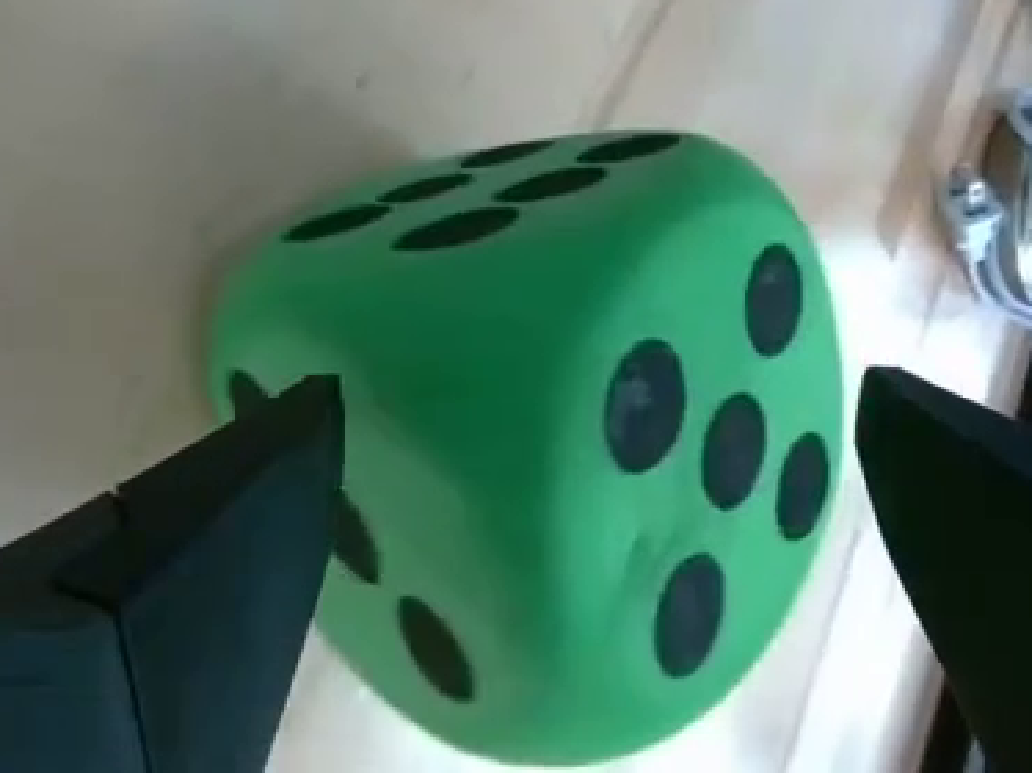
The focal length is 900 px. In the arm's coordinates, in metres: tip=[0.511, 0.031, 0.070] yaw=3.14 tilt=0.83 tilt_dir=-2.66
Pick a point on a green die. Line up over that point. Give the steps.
Green die: at (553, 294)
Going straight down, the gripper lands at: (627, 424)
Gap right in the picture ≈ -0.006 m
Gap up in the picture ≈ 0.016 m
Picture right, in the arm's axes = (cos(yaw), sin(yaw)) = (cos(3.14), sin(3.14)) = (-1.000, 0.002)
Picture up, in the arm's axes = (-sin(yaw), cos(yaw)) = (-0.002, -1.000)
Move = gap right * picture right + gap up * picture up = -0.006 * (-1.000, 0.002) + 0.016 * (-0.002, -1.000) = (0.006, -0.016) m
New position = tip + move = (0.511, 0.031) + (0.006, -0.016) = (0.517, 0.015) m
Length of the move = sqrt(0.006^2 + (-0.016)^2) = 0.017 m
Already lined up (within 0.02 m)? 0.017 < 0.02, so yes
